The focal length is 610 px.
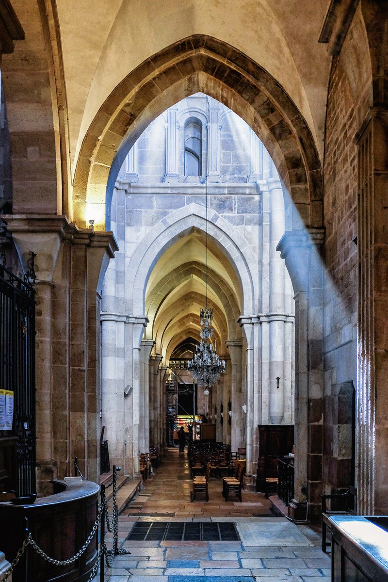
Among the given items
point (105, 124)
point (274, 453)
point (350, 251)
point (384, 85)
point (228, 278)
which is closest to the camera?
point (384, 85)

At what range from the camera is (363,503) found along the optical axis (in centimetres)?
542

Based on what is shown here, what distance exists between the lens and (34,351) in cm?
748

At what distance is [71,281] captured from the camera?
8234 millimetres

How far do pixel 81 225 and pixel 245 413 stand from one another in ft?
38.2

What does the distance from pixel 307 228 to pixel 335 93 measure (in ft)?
6.32

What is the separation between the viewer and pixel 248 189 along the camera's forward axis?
57.3ft

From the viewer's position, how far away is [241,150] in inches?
709

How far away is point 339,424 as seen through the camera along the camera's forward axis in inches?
307

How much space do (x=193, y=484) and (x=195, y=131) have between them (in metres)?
11.4

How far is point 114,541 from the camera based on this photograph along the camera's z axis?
24.2 feet

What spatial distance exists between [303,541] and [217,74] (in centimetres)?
680

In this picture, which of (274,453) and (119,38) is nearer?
(119,38)

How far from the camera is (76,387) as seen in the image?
26.7 ft

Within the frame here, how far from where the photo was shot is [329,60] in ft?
26.9

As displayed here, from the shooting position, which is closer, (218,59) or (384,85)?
(384,85)

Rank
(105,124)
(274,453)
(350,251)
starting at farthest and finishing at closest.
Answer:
(274,453) → (105,124) → (350,251)

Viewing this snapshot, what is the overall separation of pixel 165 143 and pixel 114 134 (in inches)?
378

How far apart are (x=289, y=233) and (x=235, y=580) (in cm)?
482

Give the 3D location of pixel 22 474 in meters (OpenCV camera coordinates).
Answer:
(-1.94, 2.07, 6.88)

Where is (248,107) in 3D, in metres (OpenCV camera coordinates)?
(0.84, -2.84, 9.45)

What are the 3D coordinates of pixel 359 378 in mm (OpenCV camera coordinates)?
(1554, 822, 5715)

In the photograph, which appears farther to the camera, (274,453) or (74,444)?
(274,453)
